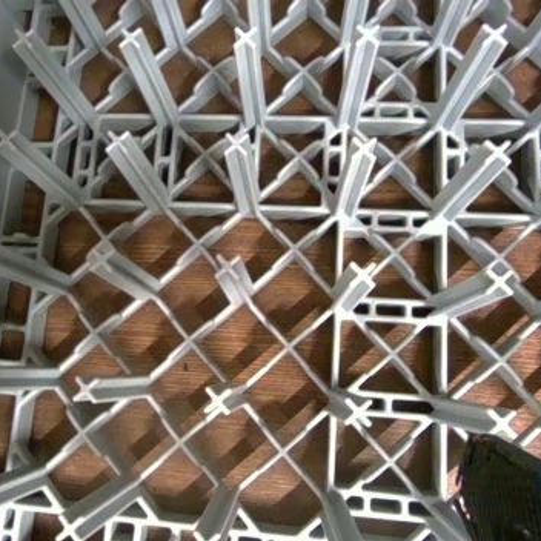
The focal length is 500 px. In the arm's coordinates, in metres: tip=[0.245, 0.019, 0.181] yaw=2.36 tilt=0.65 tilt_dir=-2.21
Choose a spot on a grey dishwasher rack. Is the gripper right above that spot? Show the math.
Grey dishwasher rack: pixel (278, 277)
Where the gripper would land: (264, 410)
Gap right in the picture ≈ 0.009 m
Gap up in the picture ≈ 0.075 m
Picture right, in the arm's axes = (cos(yaw), sin(yaw)) = (cos(2.36), sin(2.36)) = (-0.710, 0.704)
Picture up, in the arm's axes = (-sin(yaw), cos(yaw)) = (-0.704, -0.710)
Move = gap right · picture right + gap up · picture up = 0.009 · (-0.710, 0.704) + 0.075 · (-0.704, -0.710) = (-0.059, -0.047) m
Goal = tip + move = (0.245, 0.019) + (-0.059, -0.047) = (0.186, -0.028) m
Length of the move = √((-0.059)² + (-0.047)²) = 0.075 m
Lined up (within 0.02 m)? 0.075 ≥ 0.02, so no
